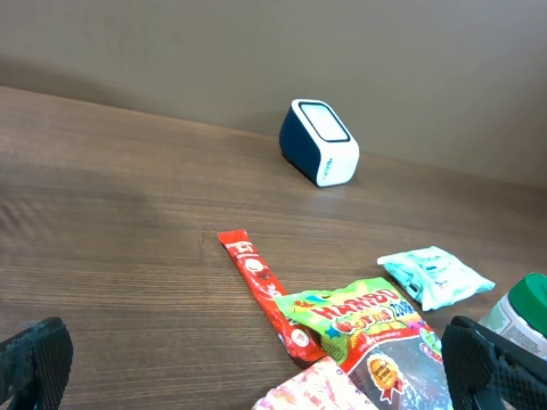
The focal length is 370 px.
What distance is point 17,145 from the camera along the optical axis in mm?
406

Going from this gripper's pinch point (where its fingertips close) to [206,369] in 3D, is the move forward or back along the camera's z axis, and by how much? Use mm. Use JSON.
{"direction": "forward", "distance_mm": 168}

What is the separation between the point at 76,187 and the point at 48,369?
0.34 metres

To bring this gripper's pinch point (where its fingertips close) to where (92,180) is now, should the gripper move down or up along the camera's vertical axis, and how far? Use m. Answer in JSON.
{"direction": "up", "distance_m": 0.061}

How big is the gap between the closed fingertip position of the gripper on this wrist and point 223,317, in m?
0.22

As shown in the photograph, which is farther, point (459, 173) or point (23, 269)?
point (459, 173)

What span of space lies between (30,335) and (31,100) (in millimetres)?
530

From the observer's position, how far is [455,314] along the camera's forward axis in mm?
408

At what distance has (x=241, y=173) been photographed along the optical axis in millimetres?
513

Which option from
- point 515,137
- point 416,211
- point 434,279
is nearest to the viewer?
point 434,279

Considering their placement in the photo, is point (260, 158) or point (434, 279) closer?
point (434, 279)

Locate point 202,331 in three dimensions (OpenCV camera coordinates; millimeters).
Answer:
(-56, 100, 288)

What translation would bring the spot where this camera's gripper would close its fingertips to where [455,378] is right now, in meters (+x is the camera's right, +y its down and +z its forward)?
(0.049, 0.008, -0.004)

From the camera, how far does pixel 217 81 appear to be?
22.99 inches

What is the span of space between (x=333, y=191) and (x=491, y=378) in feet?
1.58

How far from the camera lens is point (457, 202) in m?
0.68

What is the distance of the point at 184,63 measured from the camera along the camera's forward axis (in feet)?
1.82

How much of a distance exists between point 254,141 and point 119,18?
26.2cm

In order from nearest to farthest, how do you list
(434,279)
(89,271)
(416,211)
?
(89,271) < (434,279) < (416,211)

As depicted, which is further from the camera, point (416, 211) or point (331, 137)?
point (416, 211)

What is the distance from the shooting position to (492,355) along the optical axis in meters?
0.08

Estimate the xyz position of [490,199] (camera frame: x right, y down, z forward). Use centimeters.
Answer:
(42.7, -1.0, 73.8)

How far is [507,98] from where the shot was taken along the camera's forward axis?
739mm

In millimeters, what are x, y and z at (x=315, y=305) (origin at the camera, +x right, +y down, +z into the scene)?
(35, 86, 318)

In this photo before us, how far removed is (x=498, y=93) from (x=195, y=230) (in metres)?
0.67

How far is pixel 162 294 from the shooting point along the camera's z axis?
0.31 meters

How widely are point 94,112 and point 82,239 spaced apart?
274mm
